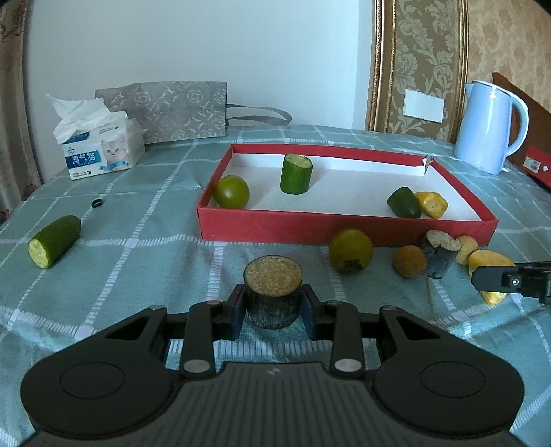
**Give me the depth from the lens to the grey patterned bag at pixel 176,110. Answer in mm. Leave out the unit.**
453

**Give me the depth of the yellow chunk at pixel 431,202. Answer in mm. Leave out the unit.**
246

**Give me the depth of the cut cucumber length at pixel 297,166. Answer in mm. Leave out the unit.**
276

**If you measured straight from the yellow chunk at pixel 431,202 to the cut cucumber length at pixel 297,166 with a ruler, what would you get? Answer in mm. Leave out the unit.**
156

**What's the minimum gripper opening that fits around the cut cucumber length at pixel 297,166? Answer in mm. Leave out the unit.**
33

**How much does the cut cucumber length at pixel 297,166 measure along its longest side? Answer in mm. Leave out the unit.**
46

